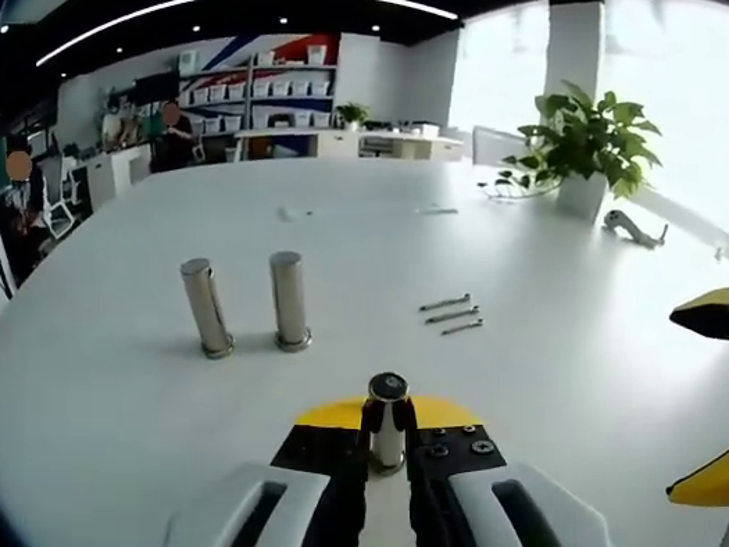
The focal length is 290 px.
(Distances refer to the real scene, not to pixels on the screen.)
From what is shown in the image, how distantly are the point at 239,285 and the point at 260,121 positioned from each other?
16.768 ft

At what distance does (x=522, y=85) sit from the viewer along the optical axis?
2535 millimetres

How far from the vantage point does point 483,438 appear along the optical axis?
71 millimetres

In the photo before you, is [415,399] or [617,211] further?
[617,211]

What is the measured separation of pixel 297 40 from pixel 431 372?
588.0 cm

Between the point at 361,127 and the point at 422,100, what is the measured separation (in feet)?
6.937

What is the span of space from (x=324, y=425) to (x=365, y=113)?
344.9cm

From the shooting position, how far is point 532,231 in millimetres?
444

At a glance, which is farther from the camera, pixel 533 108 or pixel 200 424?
pixel 533 108

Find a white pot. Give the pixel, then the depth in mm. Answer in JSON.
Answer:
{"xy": [582, 195], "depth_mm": 585}

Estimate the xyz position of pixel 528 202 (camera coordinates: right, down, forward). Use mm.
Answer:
(409, -179, 639)

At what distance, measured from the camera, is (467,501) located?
0.045 metres

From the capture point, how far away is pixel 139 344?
172 millimetres

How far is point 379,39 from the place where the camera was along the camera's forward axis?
4312 millimetres

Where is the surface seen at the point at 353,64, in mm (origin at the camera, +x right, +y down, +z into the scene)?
(-260, -3829, 4409)

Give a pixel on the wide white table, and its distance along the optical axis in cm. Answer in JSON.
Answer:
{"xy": [570, 361], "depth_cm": 18.1}

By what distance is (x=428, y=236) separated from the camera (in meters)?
0.377

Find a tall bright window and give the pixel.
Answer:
(681, 111)

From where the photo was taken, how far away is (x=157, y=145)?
9.125 ft

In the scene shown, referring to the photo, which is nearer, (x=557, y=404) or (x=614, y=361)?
(x=557, y=404)
